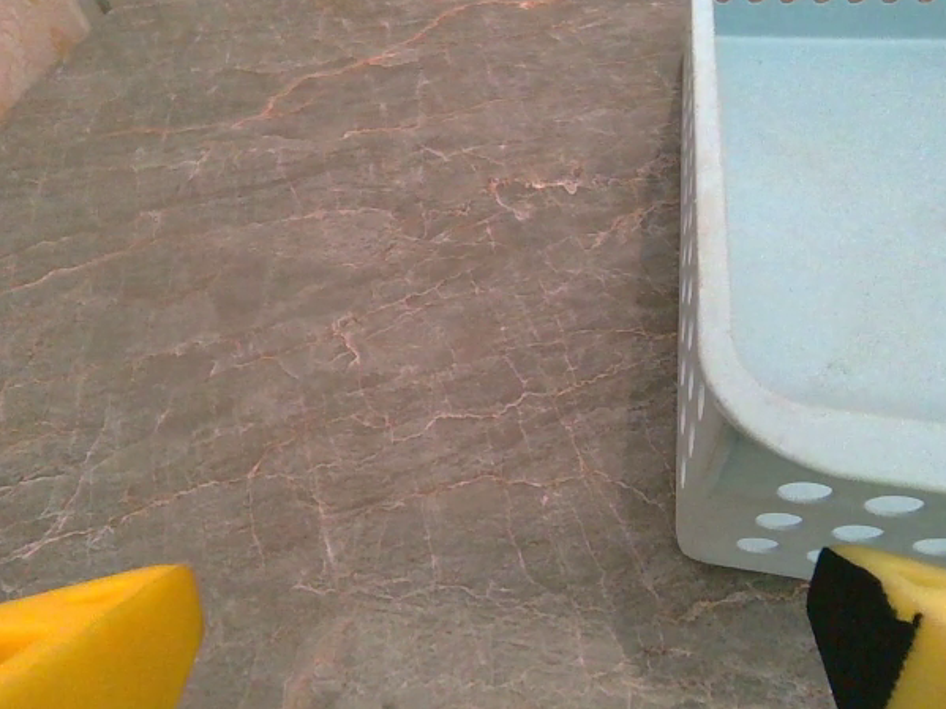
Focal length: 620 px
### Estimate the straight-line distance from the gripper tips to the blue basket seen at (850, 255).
About 7.2in from the blue basket seen at (850, 255).

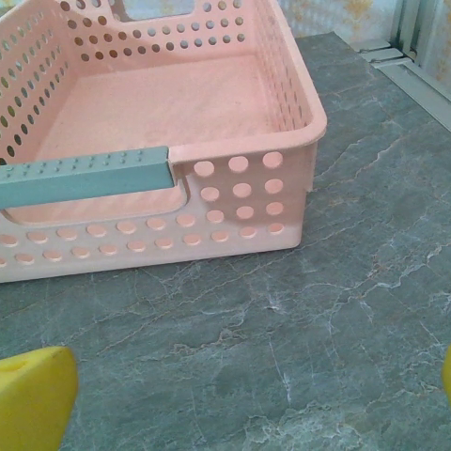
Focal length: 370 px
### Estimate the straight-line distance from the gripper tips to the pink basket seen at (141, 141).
About 9.4in from the pink basket seen at (141, 141).

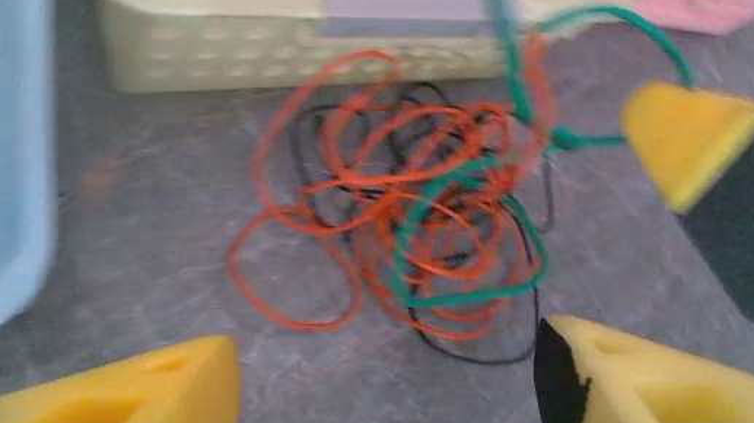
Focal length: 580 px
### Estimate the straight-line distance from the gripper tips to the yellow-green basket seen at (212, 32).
About 5.0in from the yellow-green basket seen at (212, 32).

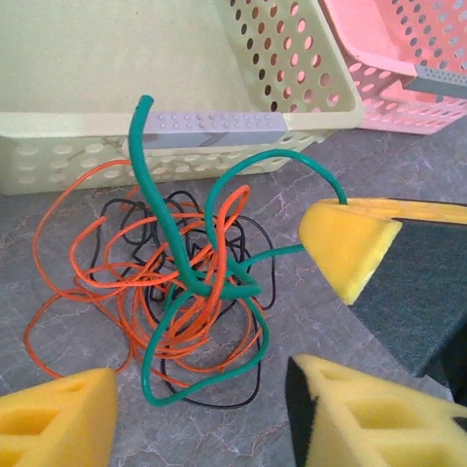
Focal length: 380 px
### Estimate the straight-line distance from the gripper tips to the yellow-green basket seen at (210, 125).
About 4.6in from the yellow-green basket seen at (210, 125).

